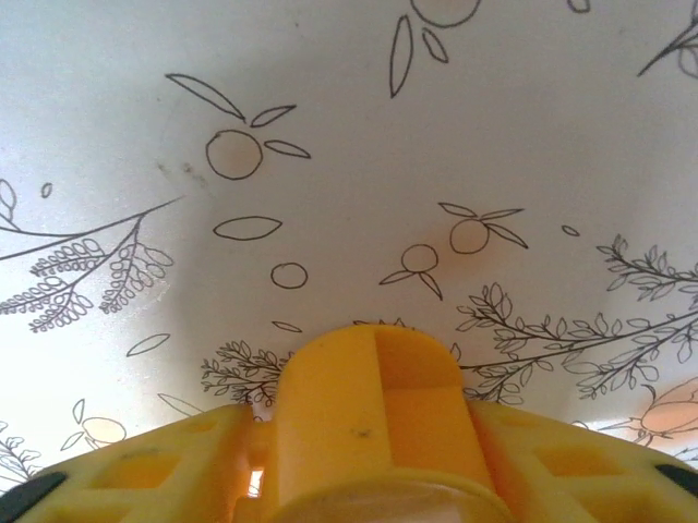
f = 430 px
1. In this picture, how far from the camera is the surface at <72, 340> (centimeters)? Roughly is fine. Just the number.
8
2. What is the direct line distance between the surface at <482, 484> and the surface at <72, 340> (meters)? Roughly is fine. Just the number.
0.08
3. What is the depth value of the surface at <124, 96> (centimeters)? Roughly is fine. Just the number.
6
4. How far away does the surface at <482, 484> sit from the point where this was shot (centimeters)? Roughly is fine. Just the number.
7
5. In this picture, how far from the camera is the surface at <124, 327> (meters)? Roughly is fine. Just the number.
0.08
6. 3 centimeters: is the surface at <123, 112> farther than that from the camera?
Yes.
